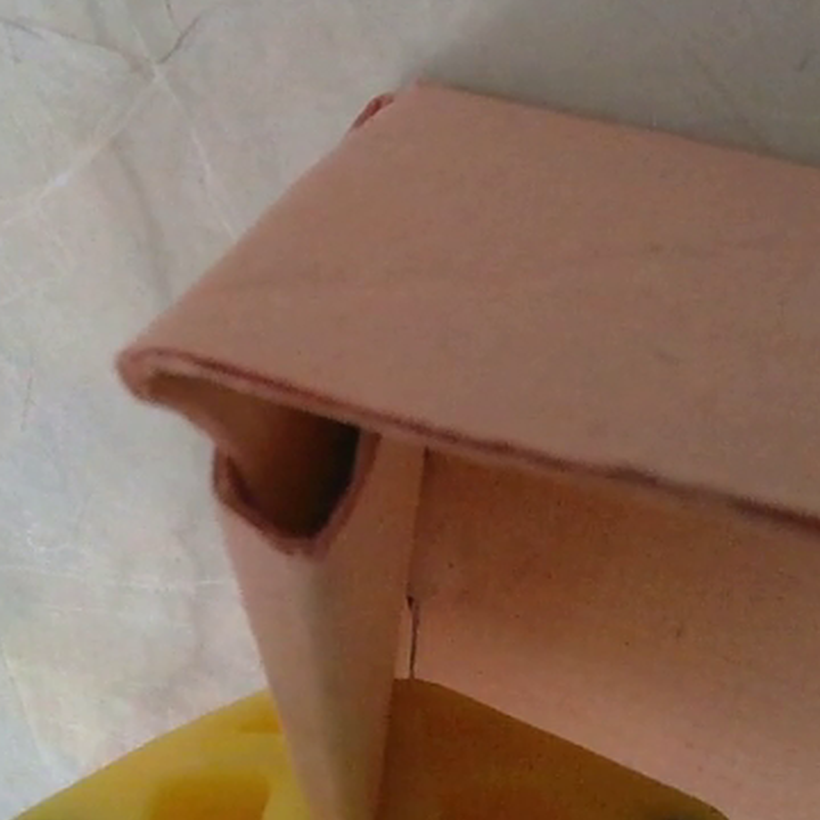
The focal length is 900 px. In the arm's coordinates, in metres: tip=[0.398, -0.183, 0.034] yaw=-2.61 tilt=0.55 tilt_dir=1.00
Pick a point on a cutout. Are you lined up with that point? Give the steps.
Cutout: pixel (210, 814)
Going straight down, the gripper lands at: (432, 602)
Error right in the image ≈ -0.003 m
Error up in the image ≈ 0.015 m, ignoring height (the point only appears below the landing spot because of the viewpoint)
Image right, in the arm's axes = (cos(yaw), sin(yaw)) = (cos(-2.61), sin(-2.61)) = (-0.862, -0.507)
Image up, in the arm's axes = (-sin(yaw), cos(yaw)) = (0.507, -0.862)
Move = error right · image right + error up · image up = -0.003 · (-0.862, -0.507) + 0.015 · (0.507, -0.862) = (0.010, -0.011) m
Target = tip + move = (0.398, -0.183) + (0.010, -0.011) = (0.408, -0.194) m
Length of the move = √(0.010² + (-0.011)²) = 0.015 m
Lined up (within 0.02 m)? 0.015 < 0.02, so yes
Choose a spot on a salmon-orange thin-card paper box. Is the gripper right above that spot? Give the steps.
Salmon-orange thin-card paper box: pixel (707, 438)
Going straight down, the gripper lands at: (432, 602)
Error right in the image ≈ 0.023 m
Error up in the image ≈ 0.057 m
Image right, in the arm's axes = (cos(yaw), sin(yaw)) = (cos(-2.61), sin(-2.61)) = (-0.862, -0.507)
Image up, in the arm's axes = (-sin(yaw), cos(yaw)) = (0.507, -0.862)
Move = error right · image right + error up · image up = 0.023 · (-0.862, -0.507) + 0.057 · (0.507, -0.862) = (0.009, -0.061) m
Target = tip + move = (0.398, -0.183) + (0.009, -0.061) = (0.407, -0.244) m
Length of the move = √(0.009² + (-0.061)²) = 0.062 m
Lined up (within 0.02 m)? 0.062 ≥ 0.02, so no
